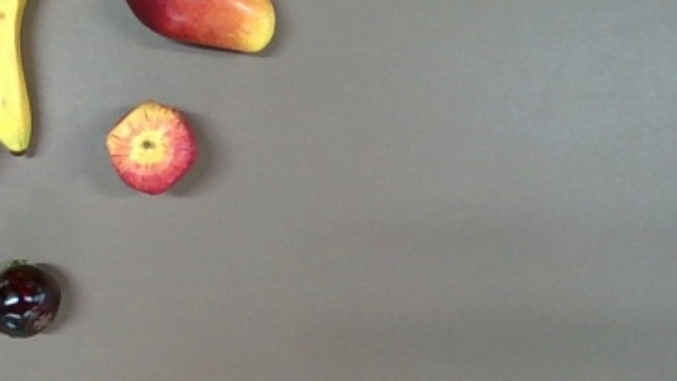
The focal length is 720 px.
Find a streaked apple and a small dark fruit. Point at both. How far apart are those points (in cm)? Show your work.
Streaked apple: pixel (149, 148), depth ≈ 53.6 cm
Small dark fruit: pixel (21, 299), depth ≈ 57.0 cm
Difference across the image ≈ 15.8 cm
Depth difference = 57.0 − 53.6 = 3.4 cm
Straight-line distance = √(difference across the image² + depth difference²) = √(15.8² + 3.4²) = 16.2 cm
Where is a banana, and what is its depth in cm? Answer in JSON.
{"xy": [10, 23], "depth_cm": 54.6}
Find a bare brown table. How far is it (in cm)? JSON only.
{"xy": [569, 181], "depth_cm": 60.6}
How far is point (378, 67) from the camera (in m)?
0.589
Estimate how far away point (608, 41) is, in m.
0.586
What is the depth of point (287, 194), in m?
0.606
